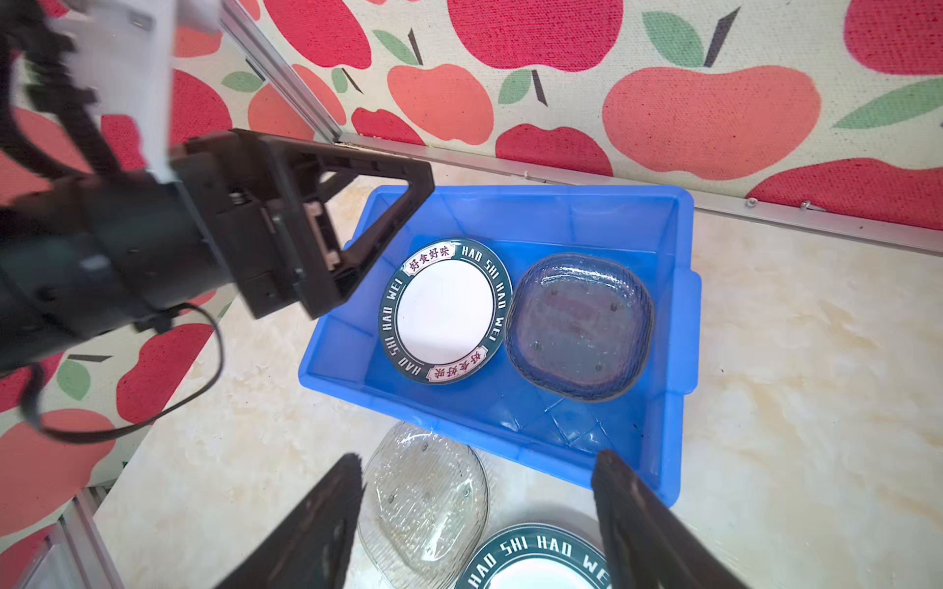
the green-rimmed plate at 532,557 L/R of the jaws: right
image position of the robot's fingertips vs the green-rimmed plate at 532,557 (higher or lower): higher
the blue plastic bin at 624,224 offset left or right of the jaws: right: 15.7 centimeters
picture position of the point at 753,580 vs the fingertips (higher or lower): lower
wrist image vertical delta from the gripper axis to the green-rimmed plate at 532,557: down: 26.2 centimeters
